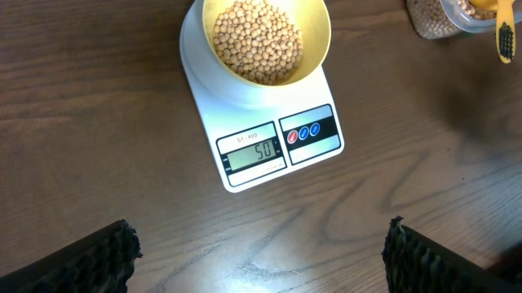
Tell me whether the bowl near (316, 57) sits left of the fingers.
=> No.
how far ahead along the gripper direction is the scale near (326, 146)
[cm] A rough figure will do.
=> 21 cm.
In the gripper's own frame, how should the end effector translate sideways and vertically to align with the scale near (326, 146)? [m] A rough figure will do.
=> Right: 0.07 m, down: 0.07 m.
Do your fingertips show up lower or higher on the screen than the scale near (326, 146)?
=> Lower.
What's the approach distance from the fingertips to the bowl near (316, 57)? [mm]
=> 201 mm.
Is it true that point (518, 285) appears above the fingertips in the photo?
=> No.
